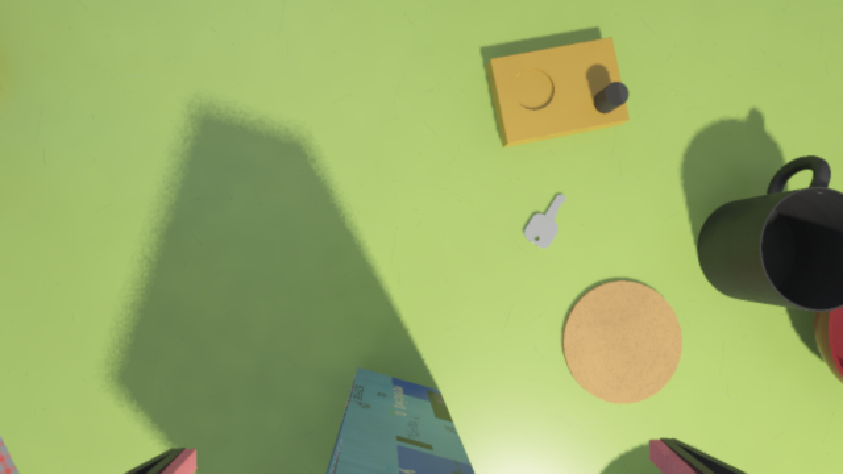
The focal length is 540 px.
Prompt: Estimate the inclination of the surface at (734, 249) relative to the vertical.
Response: 1°

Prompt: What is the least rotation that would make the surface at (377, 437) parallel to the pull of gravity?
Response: 0°

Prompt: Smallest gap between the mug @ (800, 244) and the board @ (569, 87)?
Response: 9.7cm

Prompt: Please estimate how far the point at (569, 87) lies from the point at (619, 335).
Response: 18.6cm

